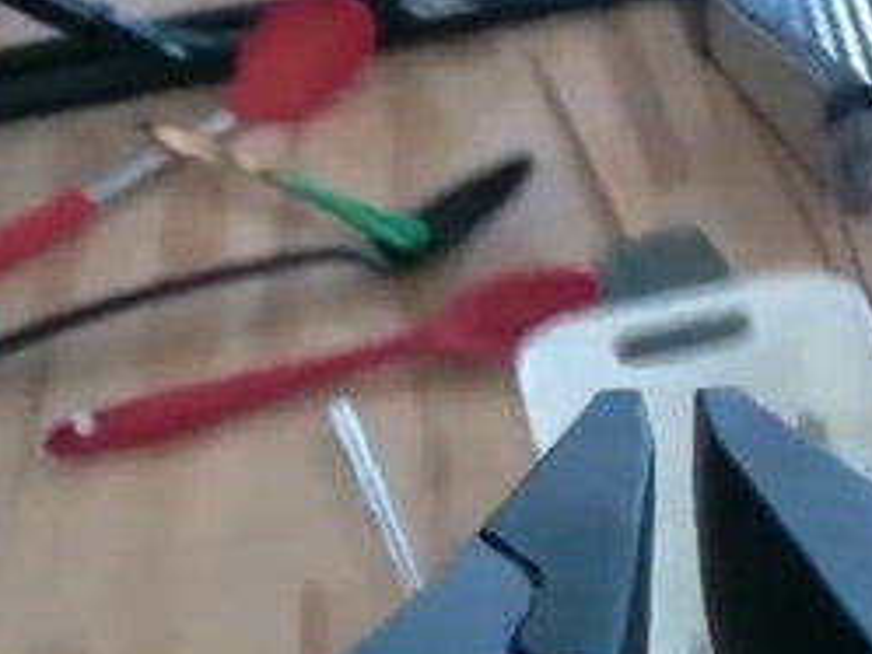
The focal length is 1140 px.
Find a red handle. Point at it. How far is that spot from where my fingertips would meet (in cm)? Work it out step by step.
Where the fingertips would meet: at (690, 445), depth ≈ 10.9 cm
Red handle: at (169, 414), depth ≈ 53.4 cm
Ahead = object depth - fingertip depth = 53.4 - 10.9 = 42.5 cm
Right of the fingertips ≈ -20.3 cm
Down from the fingertips ≈ 5.8 cm
Straight-line distance = √(ahead² + right² + down²) = √(42.5² + (-20.3)² + 5.8²) = 47.5 cm
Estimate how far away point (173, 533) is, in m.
0.495
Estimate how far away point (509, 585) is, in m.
0.068
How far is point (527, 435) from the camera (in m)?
0.514
